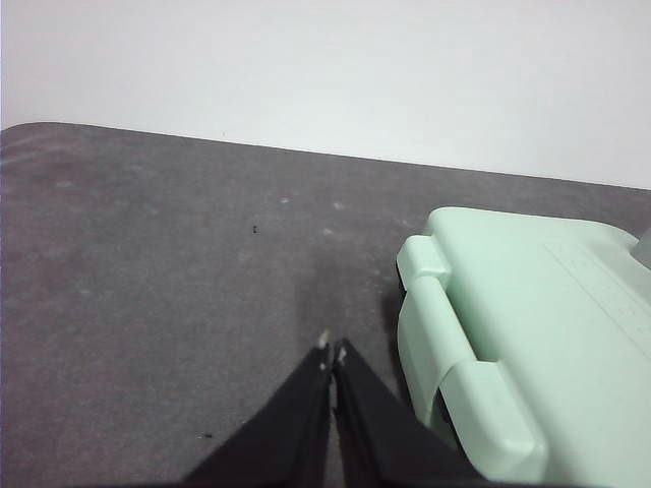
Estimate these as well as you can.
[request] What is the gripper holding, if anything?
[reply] nothing
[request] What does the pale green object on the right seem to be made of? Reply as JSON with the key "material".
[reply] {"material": "plastic"}
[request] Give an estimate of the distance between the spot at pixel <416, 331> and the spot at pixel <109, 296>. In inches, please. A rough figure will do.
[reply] 9 in
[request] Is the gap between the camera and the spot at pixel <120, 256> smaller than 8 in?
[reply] no
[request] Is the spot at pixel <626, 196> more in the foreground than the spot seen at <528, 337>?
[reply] no
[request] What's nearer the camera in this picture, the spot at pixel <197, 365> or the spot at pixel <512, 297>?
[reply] the spot at pixel <512, 297>
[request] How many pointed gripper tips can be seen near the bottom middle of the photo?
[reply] two tips
